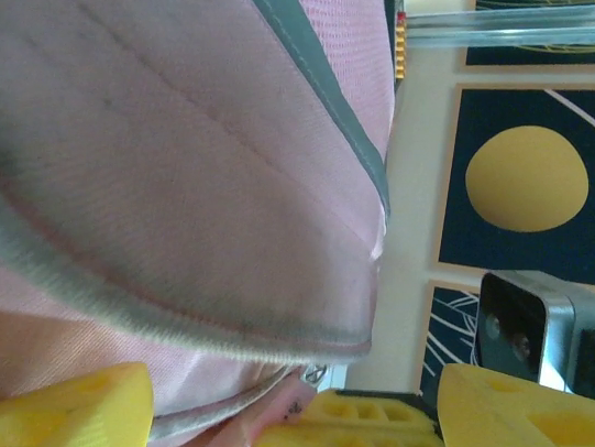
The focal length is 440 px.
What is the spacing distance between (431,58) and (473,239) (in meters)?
0.335

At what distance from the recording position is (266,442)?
0.150 m

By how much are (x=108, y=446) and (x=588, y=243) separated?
77.4 centimetres

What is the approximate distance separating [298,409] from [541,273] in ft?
0.362

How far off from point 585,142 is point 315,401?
72.2cm

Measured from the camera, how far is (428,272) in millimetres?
746

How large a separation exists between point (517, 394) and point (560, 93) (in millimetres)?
793

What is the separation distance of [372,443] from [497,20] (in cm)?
78.6

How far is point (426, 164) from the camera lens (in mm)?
771

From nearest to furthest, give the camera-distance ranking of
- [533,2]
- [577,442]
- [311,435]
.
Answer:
1. [577,442]
2. [311,435]
3. [533,2]

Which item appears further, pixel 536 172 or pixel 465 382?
pixel 536 172

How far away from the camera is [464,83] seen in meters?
0.770

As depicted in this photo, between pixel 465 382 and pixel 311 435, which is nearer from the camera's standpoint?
pixel 465 382

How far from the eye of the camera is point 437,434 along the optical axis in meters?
0.160

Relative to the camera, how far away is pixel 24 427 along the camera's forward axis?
7.1cm

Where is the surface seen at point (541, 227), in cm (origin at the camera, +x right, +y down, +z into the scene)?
(39.1, 0.6, 70.2)

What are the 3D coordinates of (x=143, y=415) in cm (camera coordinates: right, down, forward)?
(-3.2, 4.0, 8.9)

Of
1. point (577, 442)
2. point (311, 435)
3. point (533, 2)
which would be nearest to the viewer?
point (577, 442)

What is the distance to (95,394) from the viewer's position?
0.074 metres

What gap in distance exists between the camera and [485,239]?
2.383 ft

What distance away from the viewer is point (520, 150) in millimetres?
727

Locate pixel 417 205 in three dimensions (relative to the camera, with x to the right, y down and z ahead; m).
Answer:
(0.209, -0.032, 0.766)

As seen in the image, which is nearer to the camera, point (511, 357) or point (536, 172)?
point (511, 357)
